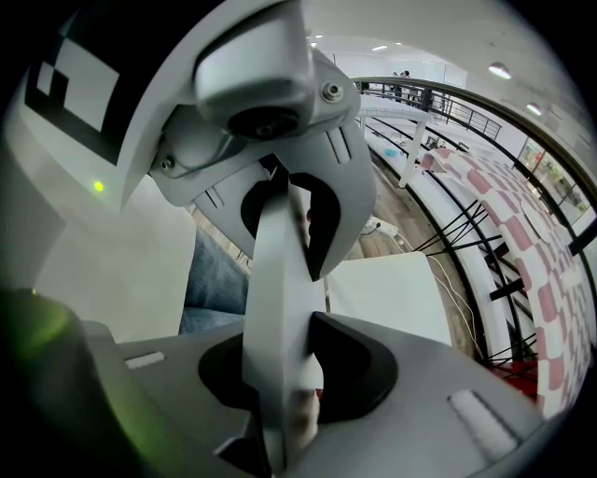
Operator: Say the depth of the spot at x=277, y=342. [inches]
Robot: 1.7 in
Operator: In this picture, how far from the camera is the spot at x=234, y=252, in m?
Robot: 1.135 m
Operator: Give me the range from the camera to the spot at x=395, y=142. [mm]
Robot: 1261 mm
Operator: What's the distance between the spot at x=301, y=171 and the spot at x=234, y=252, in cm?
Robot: 120.4 cm
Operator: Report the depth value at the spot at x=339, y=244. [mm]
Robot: 99 mm
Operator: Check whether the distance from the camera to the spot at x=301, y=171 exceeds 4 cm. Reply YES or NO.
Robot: YES
